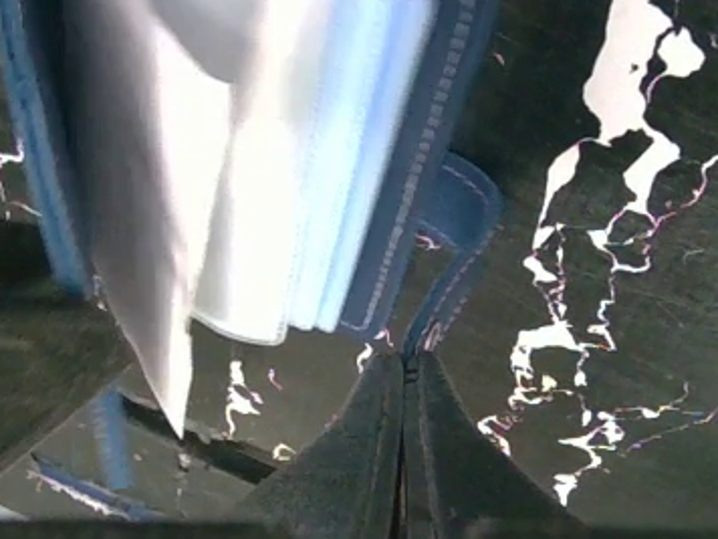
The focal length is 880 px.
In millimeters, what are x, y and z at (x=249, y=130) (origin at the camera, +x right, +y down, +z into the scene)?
(-21, -26, 167)

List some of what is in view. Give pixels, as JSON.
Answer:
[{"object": "pale blue sleeves", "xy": [224, 105]}]

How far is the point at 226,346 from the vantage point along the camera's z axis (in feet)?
0.83

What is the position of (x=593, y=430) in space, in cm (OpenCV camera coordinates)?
(5.9, 4.0, 21.6)

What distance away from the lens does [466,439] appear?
0.10 metres

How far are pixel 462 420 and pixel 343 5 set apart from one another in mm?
75

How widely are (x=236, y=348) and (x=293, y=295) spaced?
2.39 inches

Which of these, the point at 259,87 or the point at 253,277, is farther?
the point at 253,277

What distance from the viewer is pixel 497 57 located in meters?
0.15

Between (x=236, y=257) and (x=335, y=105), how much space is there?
1.92 inches

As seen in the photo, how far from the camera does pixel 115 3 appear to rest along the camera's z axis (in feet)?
0.52

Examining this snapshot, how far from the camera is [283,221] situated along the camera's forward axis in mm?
181

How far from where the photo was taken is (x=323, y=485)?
0.289 ft

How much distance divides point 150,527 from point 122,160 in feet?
0.44

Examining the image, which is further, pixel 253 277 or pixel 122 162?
pixel 253 277

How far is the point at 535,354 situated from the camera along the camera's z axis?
0.20m

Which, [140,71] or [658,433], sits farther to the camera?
[658,433]

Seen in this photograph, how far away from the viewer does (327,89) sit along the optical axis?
157 millimetres
